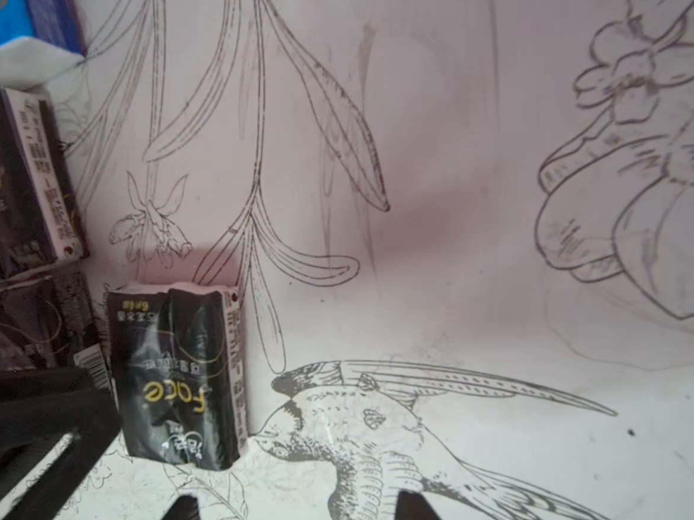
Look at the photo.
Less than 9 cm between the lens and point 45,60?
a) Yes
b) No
b
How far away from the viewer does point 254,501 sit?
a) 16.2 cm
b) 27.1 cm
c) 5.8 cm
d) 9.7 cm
a
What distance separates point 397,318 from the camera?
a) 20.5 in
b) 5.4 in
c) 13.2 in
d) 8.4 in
b
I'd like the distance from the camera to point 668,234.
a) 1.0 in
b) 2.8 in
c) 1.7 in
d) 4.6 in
d
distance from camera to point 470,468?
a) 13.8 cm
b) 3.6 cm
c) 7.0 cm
a
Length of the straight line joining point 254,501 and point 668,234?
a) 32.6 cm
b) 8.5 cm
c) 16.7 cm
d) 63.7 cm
c
